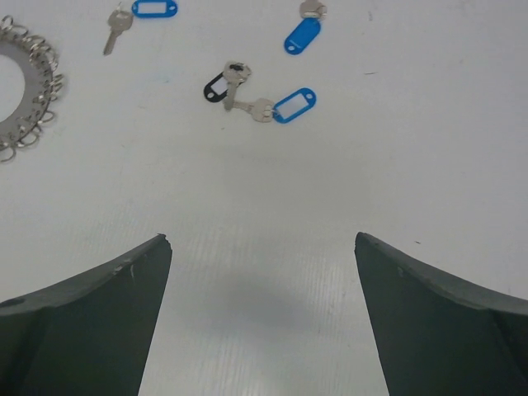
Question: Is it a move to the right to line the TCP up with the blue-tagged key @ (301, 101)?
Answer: Yes

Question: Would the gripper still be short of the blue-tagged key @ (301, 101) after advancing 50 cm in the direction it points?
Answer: No

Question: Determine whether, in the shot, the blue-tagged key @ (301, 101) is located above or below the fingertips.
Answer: Above

